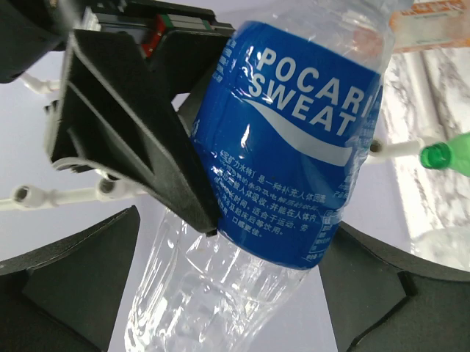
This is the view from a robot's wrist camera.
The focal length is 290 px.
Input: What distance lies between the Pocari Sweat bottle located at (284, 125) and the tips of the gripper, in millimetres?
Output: Around 75 millimetres, I'd say.
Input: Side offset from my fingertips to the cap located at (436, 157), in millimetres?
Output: That's 229 millimetres right.
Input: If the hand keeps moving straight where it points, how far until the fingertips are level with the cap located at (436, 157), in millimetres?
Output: Still 141 millimetres.
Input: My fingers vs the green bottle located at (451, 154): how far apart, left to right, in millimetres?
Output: About 241 millimetres right, I think.
